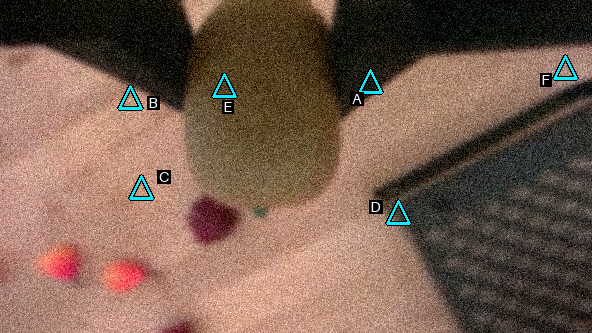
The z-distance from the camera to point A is 74mm.
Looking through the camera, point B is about 325mm away.
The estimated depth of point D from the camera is 161mm.
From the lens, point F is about 274mm away.
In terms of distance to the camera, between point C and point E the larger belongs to point C.
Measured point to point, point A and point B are 324mm apart.
